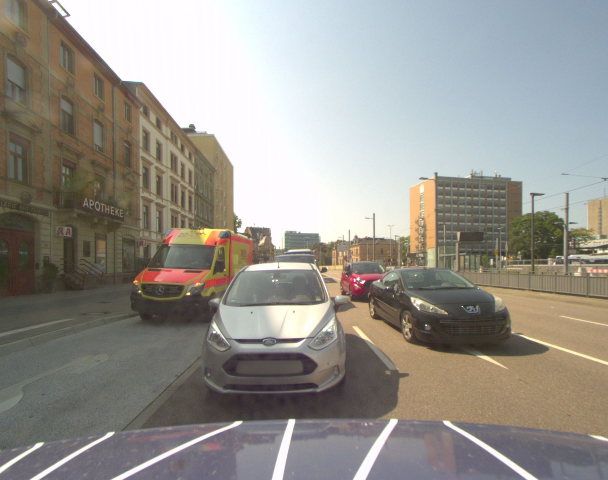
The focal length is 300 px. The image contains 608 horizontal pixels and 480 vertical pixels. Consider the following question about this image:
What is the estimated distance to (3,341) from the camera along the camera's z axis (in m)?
5.44

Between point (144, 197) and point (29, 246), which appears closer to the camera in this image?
point (29, 246)

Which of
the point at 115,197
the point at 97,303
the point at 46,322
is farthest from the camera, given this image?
the point at 115,197

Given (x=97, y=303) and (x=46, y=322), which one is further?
(x=97, y=303)

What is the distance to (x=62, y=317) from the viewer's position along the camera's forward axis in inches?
338

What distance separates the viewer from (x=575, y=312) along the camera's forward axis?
10224 mm

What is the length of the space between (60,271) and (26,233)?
2744mm

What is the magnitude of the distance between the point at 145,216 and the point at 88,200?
833 centimetres

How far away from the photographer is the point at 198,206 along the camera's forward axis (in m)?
41.4

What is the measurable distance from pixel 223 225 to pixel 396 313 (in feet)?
168

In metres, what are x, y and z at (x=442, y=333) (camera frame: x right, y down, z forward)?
(2.23, 1.53, 4.84)

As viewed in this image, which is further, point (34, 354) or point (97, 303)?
point (97, 303)

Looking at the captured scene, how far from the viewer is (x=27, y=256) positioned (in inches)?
584

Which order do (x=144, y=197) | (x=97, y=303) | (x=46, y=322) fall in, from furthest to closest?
(x=144, y=197) → (x=97, y=303) → (x=46, y=322)

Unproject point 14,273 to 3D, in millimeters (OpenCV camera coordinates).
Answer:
(-12599, 1481, 12505)

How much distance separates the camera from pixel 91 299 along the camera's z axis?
44.3 ft

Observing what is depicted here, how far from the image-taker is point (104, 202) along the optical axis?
1923 centimetres

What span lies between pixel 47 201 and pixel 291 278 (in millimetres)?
17553

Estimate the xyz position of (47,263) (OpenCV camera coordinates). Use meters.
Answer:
(-13.52, 1.24, 15.26)

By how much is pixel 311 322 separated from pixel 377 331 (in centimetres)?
422

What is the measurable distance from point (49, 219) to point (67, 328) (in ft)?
41.6

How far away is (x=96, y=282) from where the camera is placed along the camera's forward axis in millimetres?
19552

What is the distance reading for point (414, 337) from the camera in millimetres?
5275
